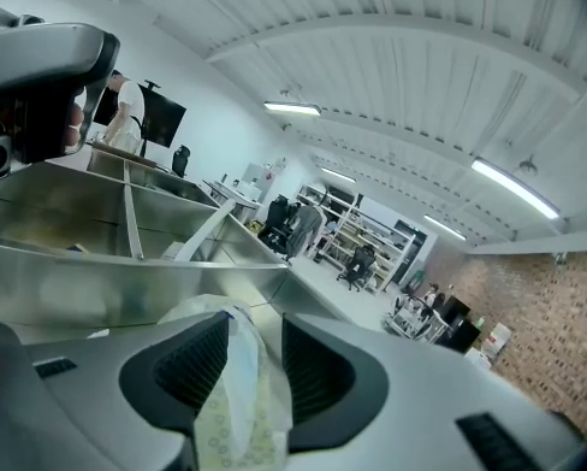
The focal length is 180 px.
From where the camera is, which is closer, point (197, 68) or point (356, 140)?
point (197, 68)

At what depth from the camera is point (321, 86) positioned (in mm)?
2104

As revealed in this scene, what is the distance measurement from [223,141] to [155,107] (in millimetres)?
1466

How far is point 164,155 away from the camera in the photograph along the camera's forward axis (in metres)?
2.33

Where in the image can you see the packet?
[233, 396]

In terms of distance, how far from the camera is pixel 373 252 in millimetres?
3952

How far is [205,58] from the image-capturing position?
75.48 inches

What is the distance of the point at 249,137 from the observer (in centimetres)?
344.8

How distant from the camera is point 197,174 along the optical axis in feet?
9.79

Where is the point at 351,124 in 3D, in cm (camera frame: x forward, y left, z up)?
(253.4, -96.1, 168.4)

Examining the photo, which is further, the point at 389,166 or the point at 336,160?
the point at 336,160

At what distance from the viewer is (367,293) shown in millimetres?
4374

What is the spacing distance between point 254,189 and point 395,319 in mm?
3503

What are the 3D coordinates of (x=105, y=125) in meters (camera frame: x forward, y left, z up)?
(1.313, 2.369, 1.410)

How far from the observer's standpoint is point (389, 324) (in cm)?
309.3

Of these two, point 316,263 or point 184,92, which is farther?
point 316,263

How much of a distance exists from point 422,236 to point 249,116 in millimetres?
5260

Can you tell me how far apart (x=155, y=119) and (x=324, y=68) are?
2.34 meters
